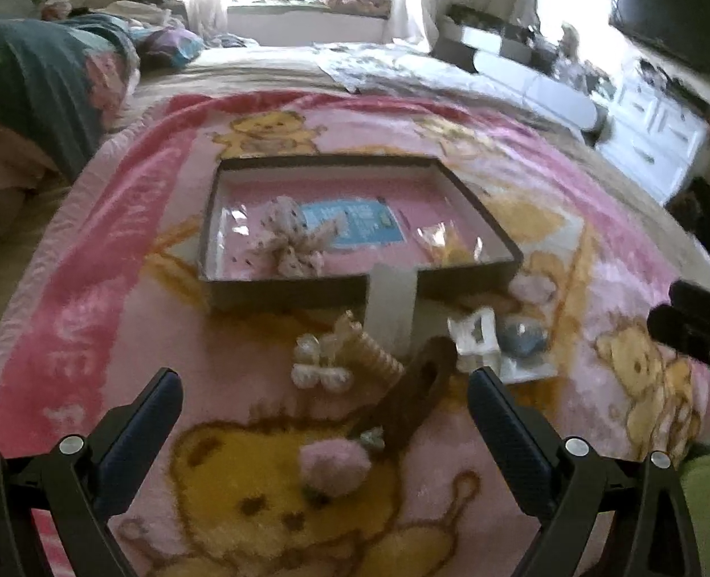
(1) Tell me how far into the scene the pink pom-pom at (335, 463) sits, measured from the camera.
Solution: It's roughly 0.174 m from the lens.
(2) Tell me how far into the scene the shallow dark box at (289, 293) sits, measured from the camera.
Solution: It's roughly 0.271 m from the lens.
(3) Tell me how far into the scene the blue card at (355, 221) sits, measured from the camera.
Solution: It's roughly 0.381 m from the lens.
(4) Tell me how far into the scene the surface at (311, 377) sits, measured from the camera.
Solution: It's roughly 0.229 m from the lens.
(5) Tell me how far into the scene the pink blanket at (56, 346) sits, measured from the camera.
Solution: It's roughly 0.217 m from the lens.
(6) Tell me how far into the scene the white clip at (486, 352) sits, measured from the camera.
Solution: It's roughly 0.224 m from the lens.
